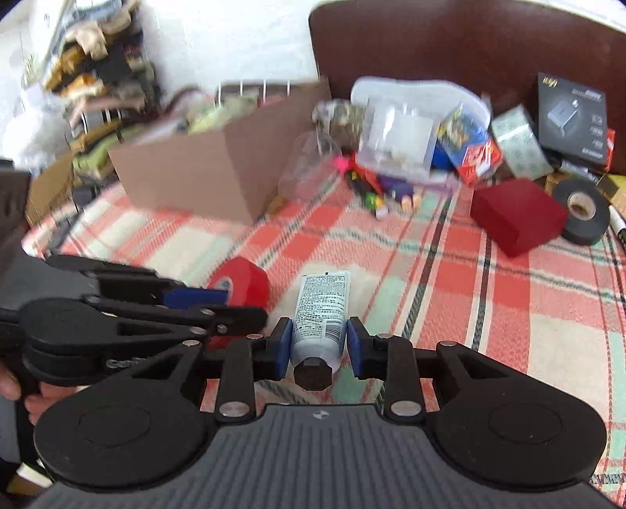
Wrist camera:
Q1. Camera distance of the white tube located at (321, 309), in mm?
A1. 143 mm

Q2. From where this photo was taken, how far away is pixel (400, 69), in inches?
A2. 14.0 in

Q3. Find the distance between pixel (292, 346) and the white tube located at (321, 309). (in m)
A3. 0.025 m

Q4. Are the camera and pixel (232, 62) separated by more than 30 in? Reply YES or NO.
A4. NO

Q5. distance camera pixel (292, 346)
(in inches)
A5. 5.0 in

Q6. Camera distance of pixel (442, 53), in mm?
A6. 309 mm

